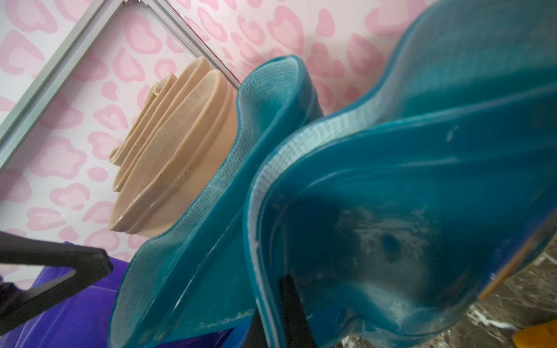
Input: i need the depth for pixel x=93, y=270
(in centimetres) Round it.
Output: About 10cm.
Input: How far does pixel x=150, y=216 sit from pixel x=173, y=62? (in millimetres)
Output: About 474mm.
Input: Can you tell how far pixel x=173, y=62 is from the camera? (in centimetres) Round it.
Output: About 49cm.
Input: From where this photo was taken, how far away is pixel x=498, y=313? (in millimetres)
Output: About 195mm.
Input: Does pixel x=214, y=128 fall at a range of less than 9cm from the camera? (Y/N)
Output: N.
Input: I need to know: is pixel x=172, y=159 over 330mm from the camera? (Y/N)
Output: N.
